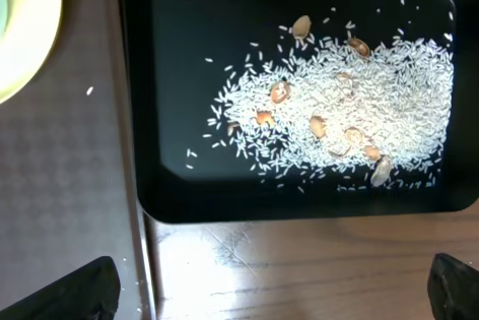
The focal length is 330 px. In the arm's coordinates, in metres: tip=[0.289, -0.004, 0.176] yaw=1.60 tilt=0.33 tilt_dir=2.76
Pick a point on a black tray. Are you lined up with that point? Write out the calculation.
Black tray: at (192, 22)
Going straight down, the gripper lands at: (238, 176)
Offset right in the image ≈ -0.035 m
Offset up in the image ≈ 0.122 m
Image right, in the arm's axes = (cos(yaw), sin(yaw)) = (cos(1.60), sin(1.60)) = (-0.029, 1.000)
Image up, in the arm's axes = (-sin(yaw), cos(yaw)) = (-1.000, -0.029)
Move = offset right * image right + offset up * image up = -0.035 * (-0.029, 1.000) + 0.122 * (-1.000, -0.029) = (-0.121, -0.039) m
Goal = tip + move = (0.289, -0.004) + (-0.121, -0.039) = (0.168, -0.043) m
Distance to move = sqrt((-0.121)^2 + (-0.039)^2) = 0.127 m
Lined up (within 0.02 m)? 0.127 >= 0.02, so no
